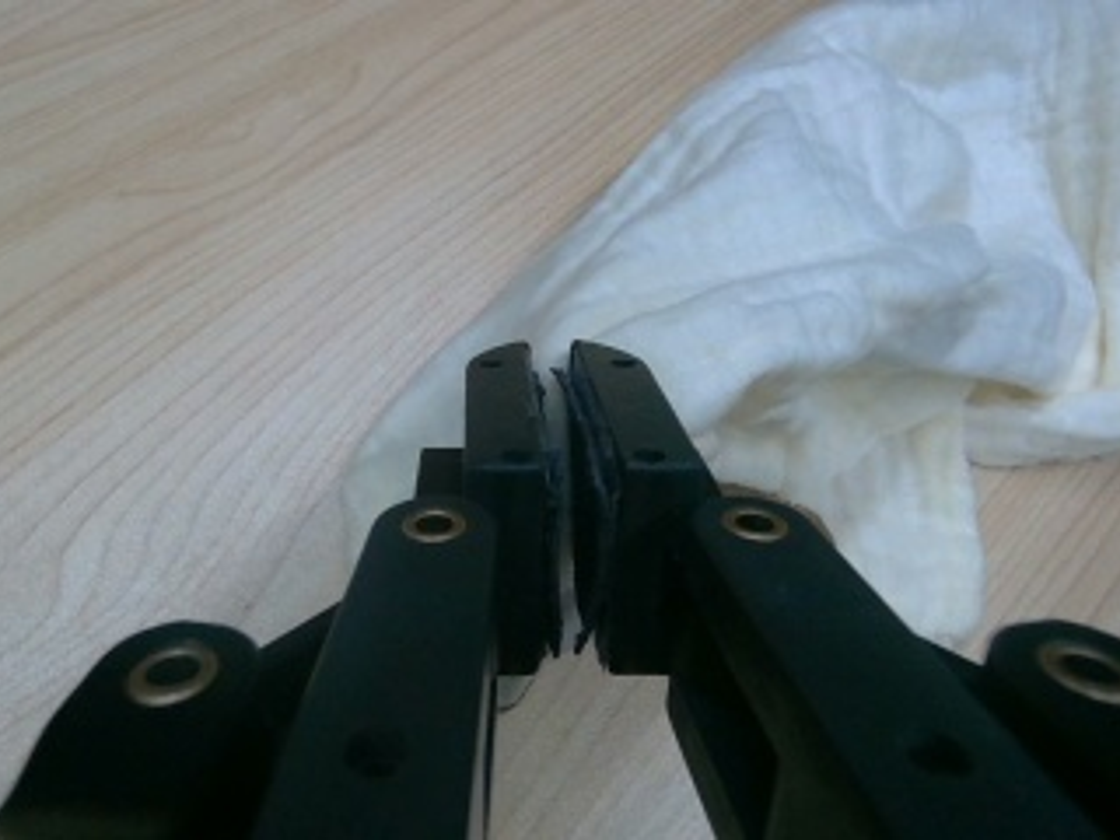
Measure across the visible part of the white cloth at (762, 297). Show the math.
Real size ≈ 11.3 cm
Opposite edges: (634, 161), (975, 522)
Apparent size = √((975 − 634)² + (522 − 161)²) = 497 px
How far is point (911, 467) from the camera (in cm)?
16.6
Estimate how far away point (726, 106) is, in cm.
18.9
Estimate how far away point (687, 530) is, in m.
0.08
